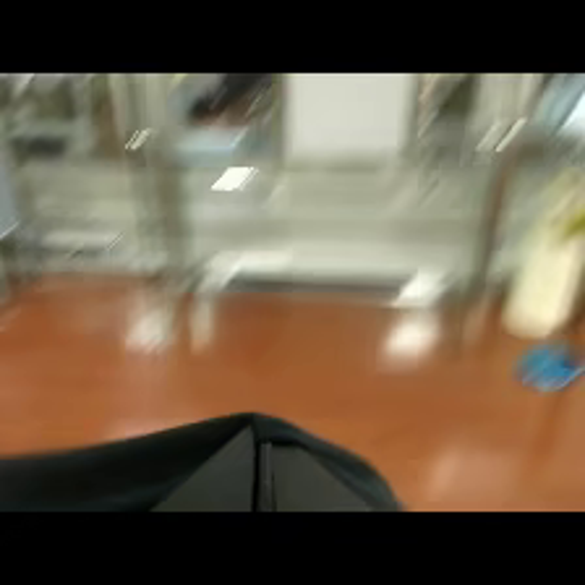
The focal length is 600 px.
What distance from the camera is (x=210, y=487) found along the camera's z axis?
143mm

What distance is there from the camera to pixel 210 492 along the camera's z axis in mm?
140
